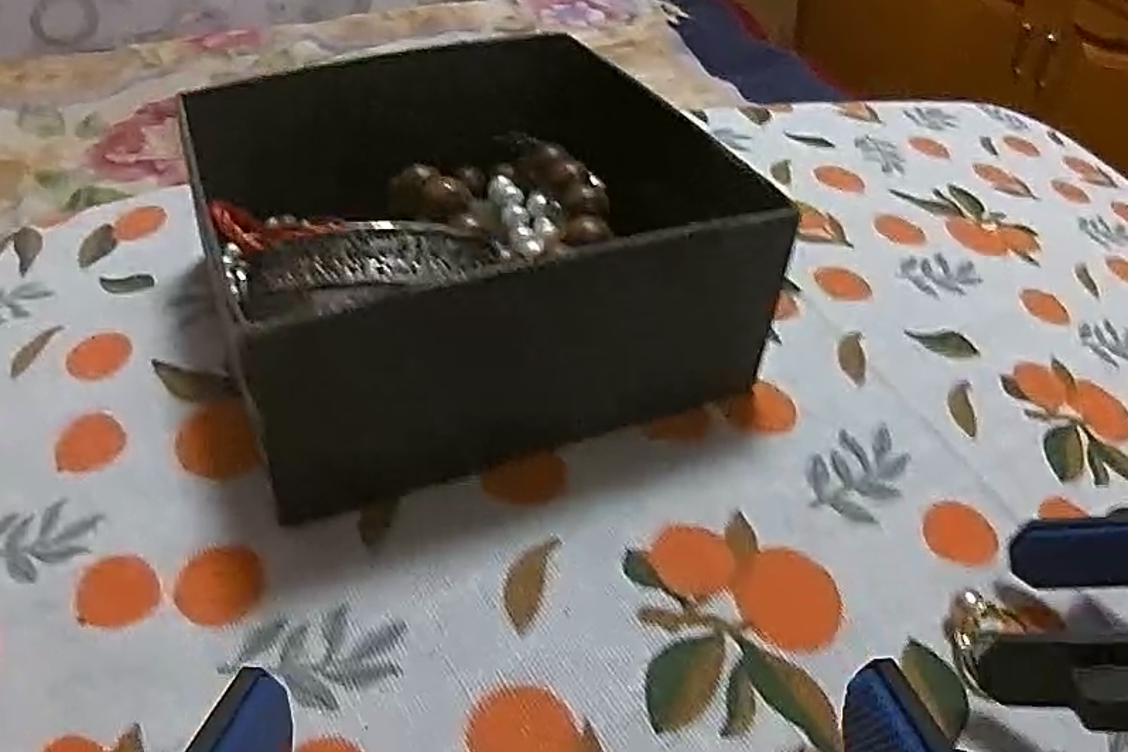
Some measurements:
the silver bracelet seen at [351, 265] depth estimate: 6.1 inches
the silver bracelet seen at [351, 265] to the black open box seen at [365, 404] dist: 1.2 inches
